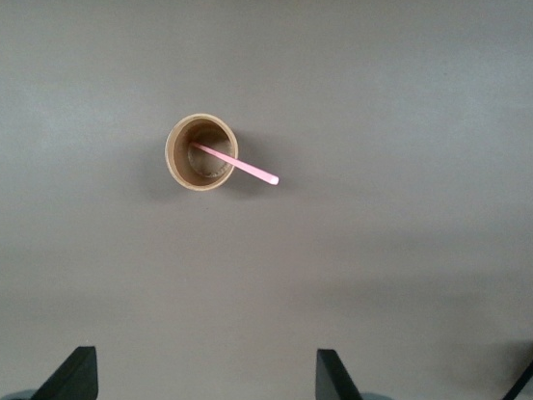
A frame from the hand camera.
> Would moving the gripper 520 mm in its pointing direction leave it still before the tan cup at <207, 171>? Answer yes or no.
no
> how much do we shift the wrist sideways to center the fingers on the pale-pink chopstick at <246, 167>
For the fingers to line up with the pale-pink chopstick at <246, 167>, the hand should shift 1.0 in to the right.
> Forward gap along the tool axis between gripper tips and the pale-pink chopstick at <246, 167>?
Moving straight along its axis, the tool tip reaches the level of the pale-pink chopstick at <246, 167> after 9.1 in.
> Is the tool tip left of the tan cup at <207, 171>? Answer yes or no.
no
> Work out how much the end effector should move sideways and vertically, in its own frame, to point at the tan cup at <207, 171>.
In the gripper's own frame, pointing the fingers straight at the tan cup at <207, 171> calls for a shift of 0.9 in to the left and 3.5 in up.
